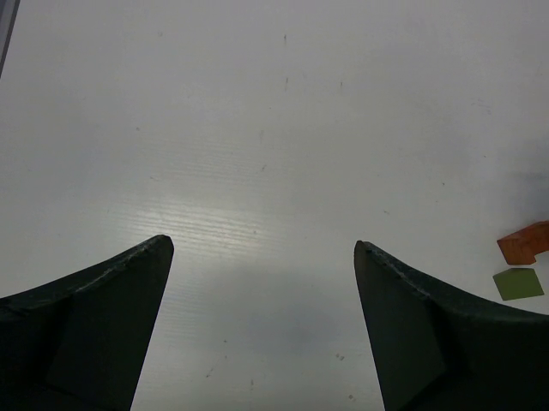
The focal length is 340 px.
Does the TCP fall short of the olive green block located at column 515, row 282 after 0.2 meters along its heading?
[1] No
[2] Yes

1

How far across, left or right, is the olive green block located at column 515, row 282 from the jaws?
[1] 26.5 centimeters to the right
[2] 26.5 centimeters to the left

1

